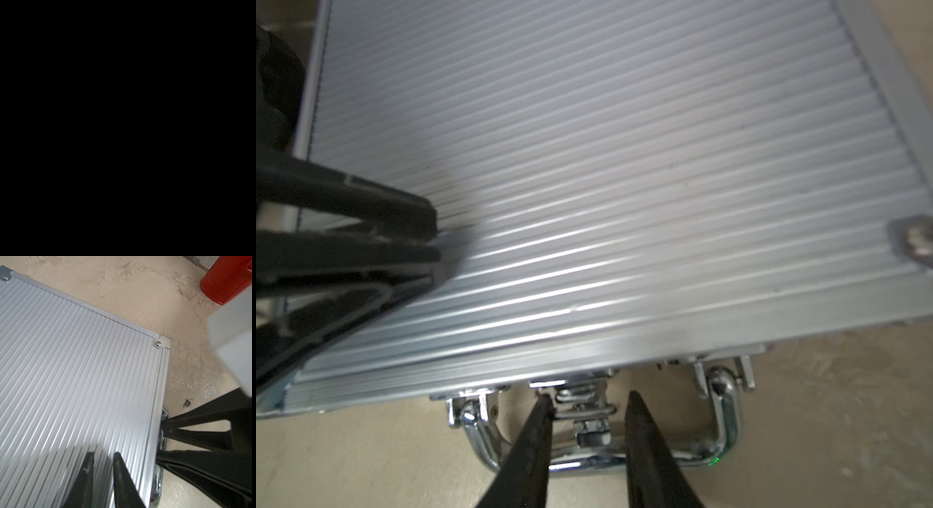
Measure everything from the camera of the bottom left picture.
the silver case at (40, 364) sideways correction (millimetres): 57 left
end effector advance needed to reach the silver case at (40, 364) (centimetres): 5.4
